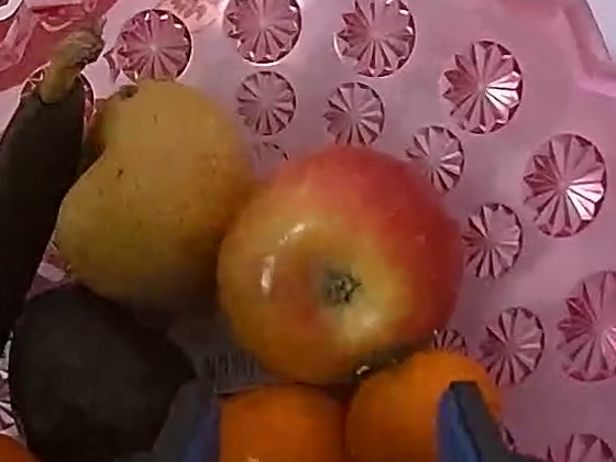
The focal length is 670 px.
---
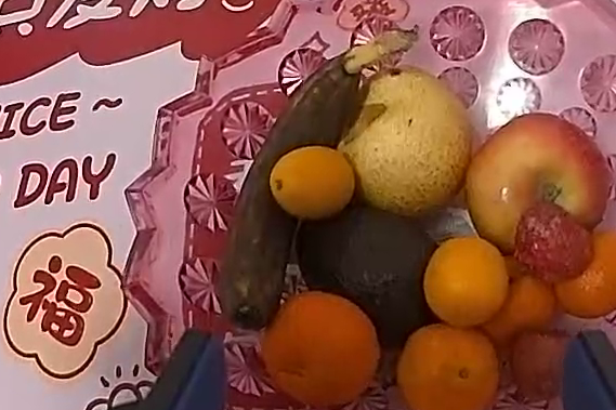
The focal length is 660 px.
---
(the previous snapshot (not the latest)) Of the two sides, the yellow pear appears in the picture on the left.
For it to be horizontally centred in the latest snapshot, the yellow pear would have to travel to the left.
